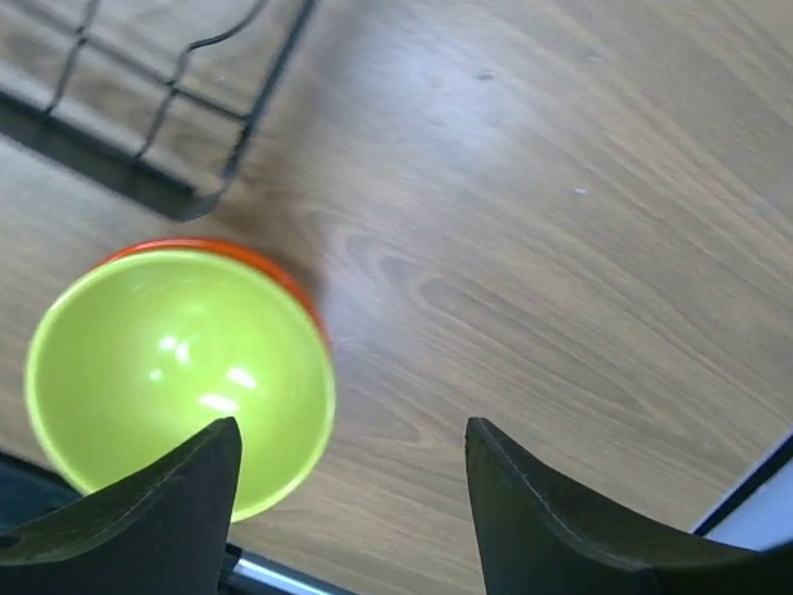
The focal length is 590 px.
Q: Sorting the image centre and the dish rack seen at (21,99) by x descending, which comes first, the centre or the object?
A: the centre
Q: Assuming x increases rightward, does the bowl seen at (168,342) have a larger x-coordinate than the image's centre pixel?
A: no
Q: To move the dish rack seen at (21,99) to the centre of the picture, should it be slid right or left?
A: right
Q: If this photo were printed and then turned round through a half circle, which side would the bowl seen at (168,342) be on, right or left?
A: right
